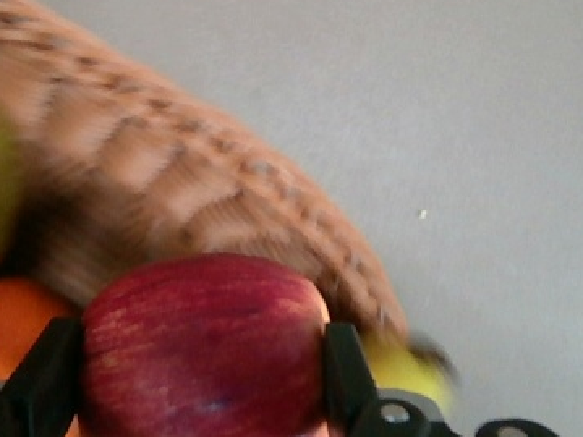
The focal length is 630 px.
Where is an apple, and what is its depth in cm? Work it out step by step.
Location: (201, 415)
Edges: (81, 386), (323, 386)
Size in the image = 323 − 81 = 242 px
Actual size ≈ 5.3 cm
Distance from the camera = focal length × actual size / size in the image = 630 × 5.3 / 242 = 13.8 cm
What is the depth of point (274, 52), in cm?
26.8
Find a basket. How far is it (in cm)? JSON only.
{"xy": [141, 172], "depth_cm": 21.7}
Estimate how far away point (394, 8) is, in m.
0.279
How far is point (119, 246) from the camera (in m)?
0.238
